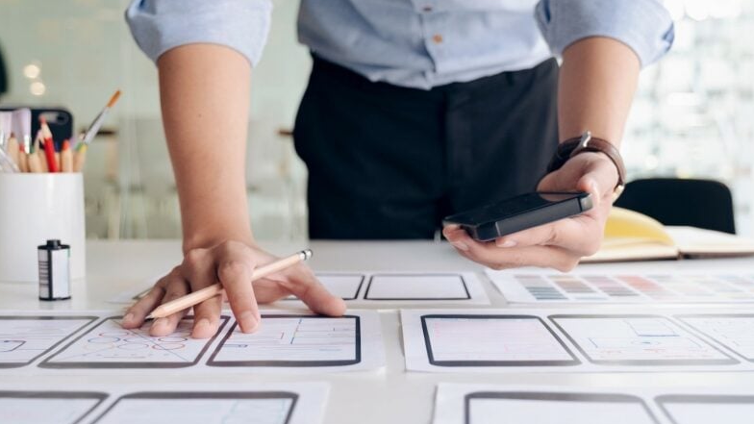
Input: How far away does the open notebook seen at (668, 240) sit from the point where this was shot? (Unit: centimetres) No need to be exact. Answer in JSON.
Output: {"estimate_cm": 125}
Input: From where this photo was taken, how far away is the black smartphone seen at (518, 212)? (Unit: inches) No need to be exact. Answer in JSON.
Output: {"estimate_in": 34}
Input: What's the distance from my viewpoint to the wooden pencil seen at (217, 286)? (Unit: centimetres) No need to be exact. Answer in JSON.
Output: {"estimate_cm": 88}
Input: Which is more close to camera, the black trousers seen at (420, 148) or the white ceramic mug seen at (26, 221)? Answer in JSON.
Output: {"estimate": "white ceramic mug"}
